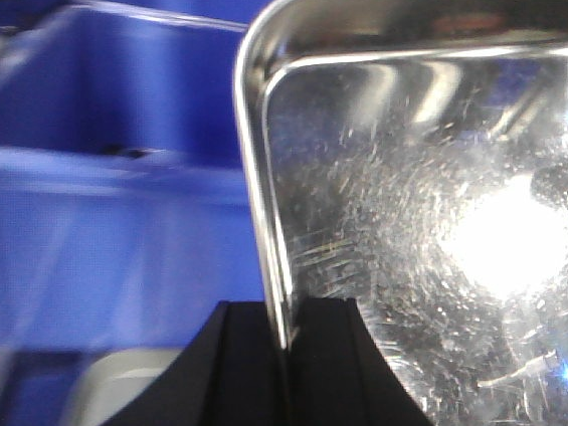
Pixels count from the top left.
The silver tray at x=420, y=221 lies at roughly 16cm from the camera.
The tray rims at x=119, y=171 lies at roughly 29cm from the camera.
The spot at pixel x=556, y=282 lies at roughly 17cm from the camera.
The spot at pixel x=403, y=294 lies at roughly 15cm from the camera.
